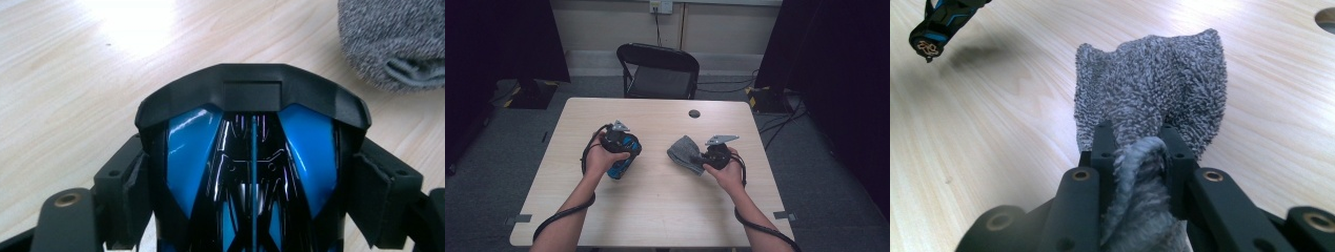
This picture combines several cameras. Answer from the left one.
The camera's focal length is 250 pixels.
[INFO] the spot at <271, 99> depth value: 74 mm
[INFO] estimated depth of the spot at <195, 130>: 76 mm
[INFO] closer: the spot at <349, 48> or the spot at <365, 114>: the spot at <365, 114>
[INFO] viewer distance to the blue-and-black gadget at <252, 179>: 75 mm
[INFO] the spot at <235, 158> z distance from camera: 75 mm
[INFO] depth reading for the spot at <39, 157>: 180 mm
